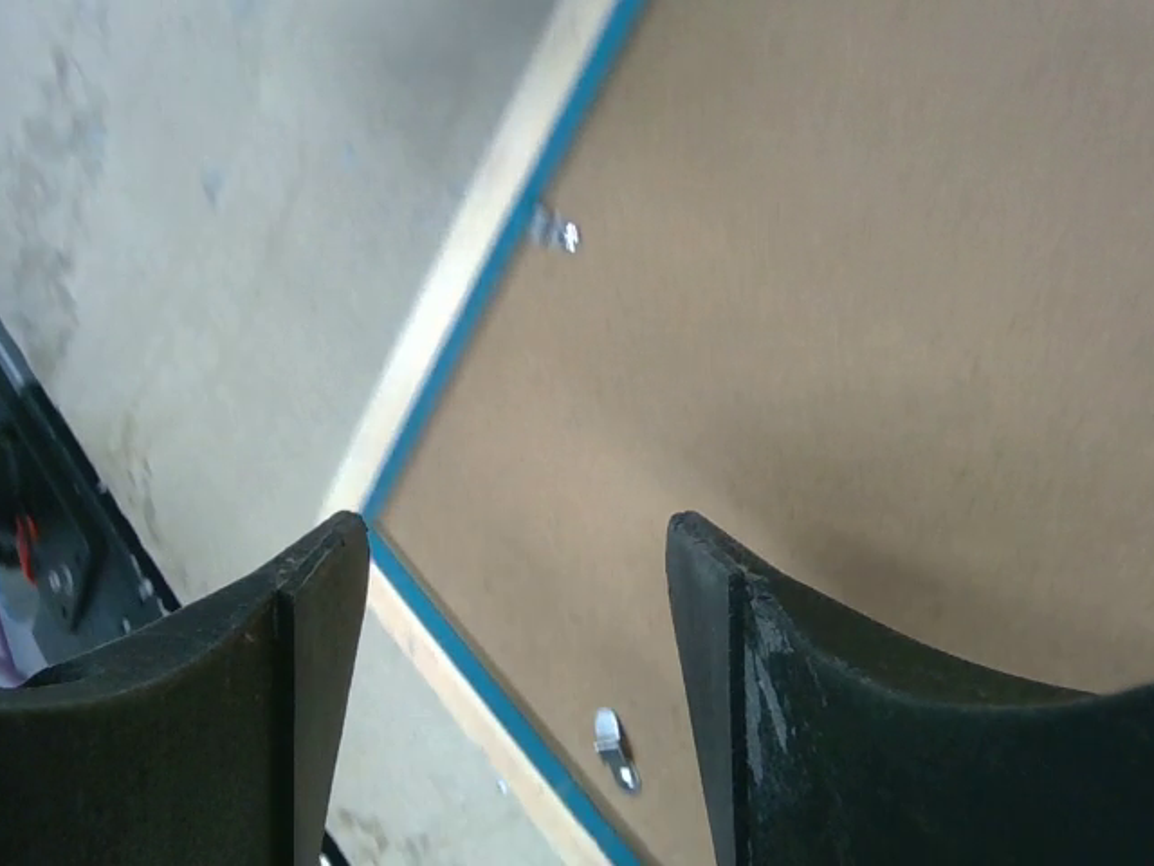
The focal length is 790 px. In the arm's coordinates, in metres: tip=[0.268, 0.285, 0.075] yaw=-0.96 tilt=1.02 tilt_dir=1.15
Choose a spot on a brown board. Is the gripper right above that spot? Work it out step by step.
Brown board: at (895, 338)
Where the gripper would land: (661, 495)
Gap right in the image ≈ 0.053 m
Gap up in the image ≈ 0.035 m
Image right, in the arm's axes = (cos(yaw), sin(yaw)) = (cos(-0.96), sin(-0.96)) = (0.574, -0.819)
Image up, in the arm's axes = (-sin(yaw), cos(yaw)) = (0.819, 0.574)
Move = gap right × image right + gap up × image up = 0.053 × (0.574, -0.819) + 0.035 × (0.819, 0.574) = (0.059, -0.023) m
New position = tip + move = (0.268, 0.285) + (0.059, -0.023) = (0.327, 0.262) m
Length of the move = √(0.059² + (-0.023)²) = 0.063 m
Lined up (within 0.02 m)? 0.063 ≥ 0.02, so no
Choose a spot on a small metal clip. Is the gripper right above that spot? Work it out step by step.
Small metal clip: at (613, 749)
Where the gripper would land: (661, 495)
Gap right in the image ≈ -0.014 m
Gap up in the image ≈ -0.069 m
Image right, in the arm's axes = (cos(yaw), sin(yaw)) = (cos(-0.96), sin(-0.96)) = (0.574, -0.819)
Image up, in the arm's axes = (-sin(yaw), cos(yaw)) = (0.819, 0.574)
Move = gap right × image right + gap up × image up = -0.014 × (0.574, -0.819) + (-0.069) × (0.819, 0.574) = (-0.065, -0.028) m
New position = tip + move = (0.268, 0.285) + (-0.065, -0.028) = (0.203, 0.257) m
Length of the move = √((-0.065)² + (-0.028)²) = 0.071 m
Lined up (within 0.02 m)? 0.071 ≥ 0.02, so no
